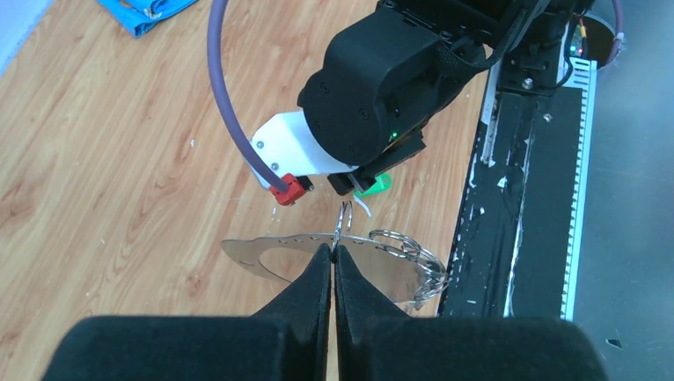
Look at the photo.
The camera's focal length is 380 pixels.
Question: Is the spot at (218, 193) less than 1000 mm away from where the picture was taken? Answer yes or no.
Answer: Yes

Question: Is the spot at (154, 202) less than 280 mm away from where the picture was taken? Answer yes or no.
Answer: No

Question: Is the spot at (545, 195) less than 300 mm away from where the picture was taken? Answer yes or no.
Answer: No

